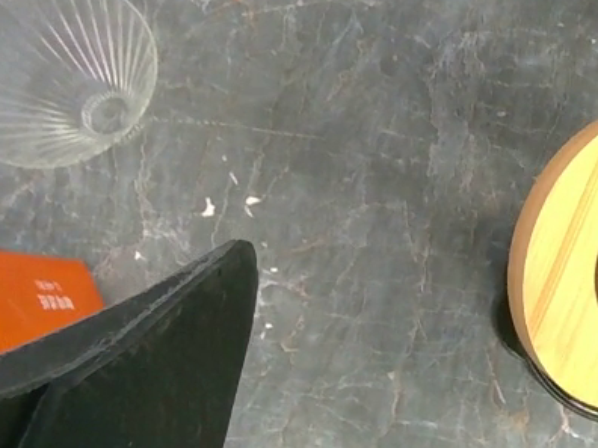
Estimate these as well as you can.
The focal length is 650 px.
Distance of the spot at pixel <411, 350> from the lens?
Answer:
The camera is 14.8 inches from the spot at pixel <411, 350>.
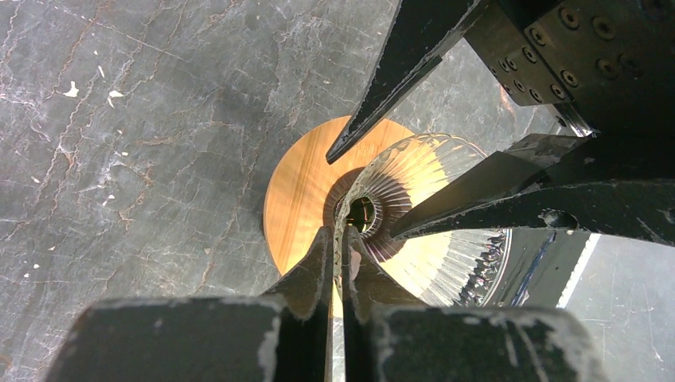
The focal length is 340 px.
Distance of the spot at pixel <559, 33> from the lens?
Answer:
The camera is 3.4 inches from the spot at pixel <559, 33>.
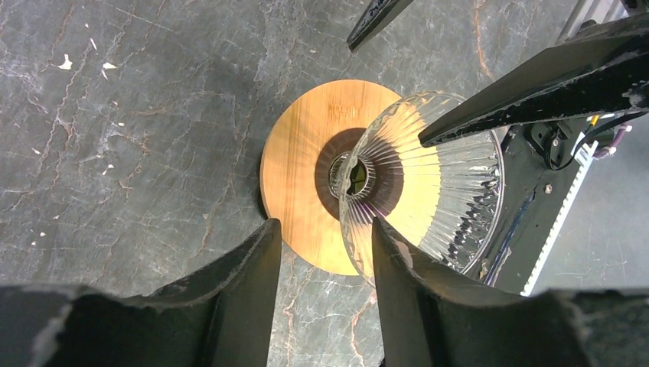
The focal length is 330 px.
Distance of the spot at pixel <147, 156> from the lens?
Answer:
The camera is 9.6 inches from the spot at pixel <147, 156>.
